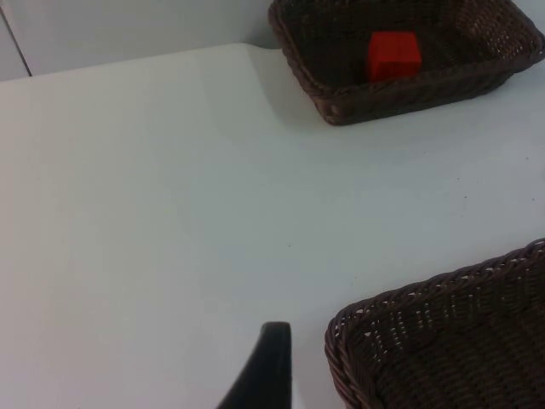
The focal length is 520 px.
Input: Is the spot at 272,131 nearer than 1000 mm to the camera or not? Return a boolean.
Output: true
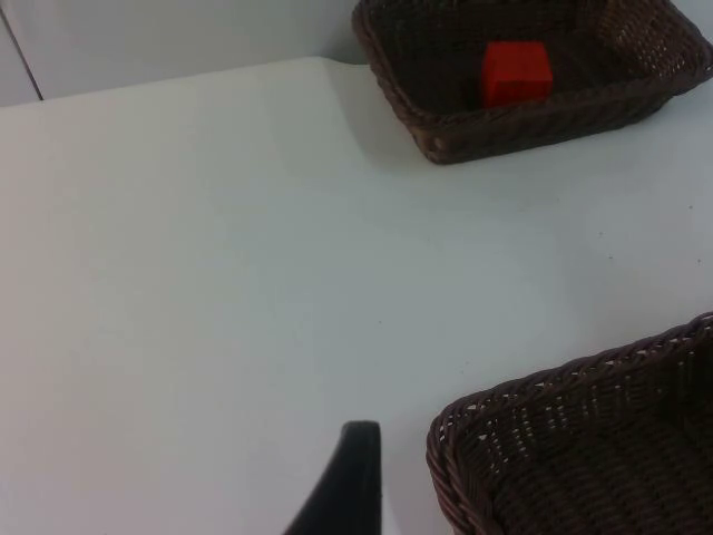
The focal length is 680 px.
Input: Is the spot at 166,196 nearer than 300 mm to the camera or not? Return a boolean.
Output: false
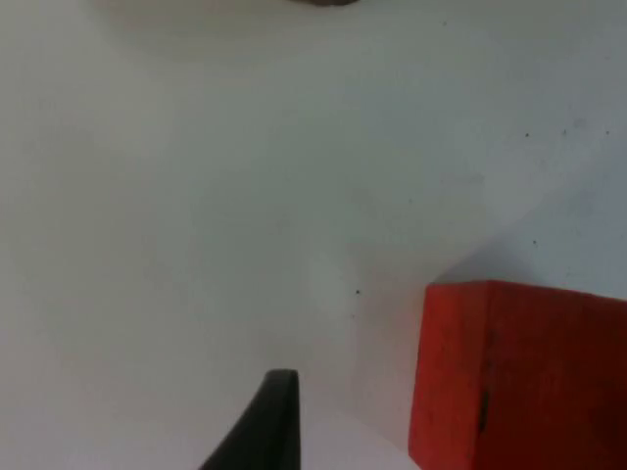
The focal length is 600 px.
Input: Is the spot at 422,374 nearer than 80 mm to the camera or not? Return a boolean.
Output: false
